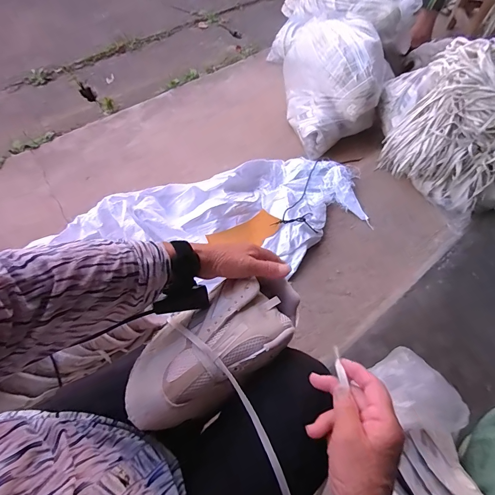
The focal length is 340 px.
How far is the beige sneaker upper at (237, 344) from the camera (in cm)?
43.1
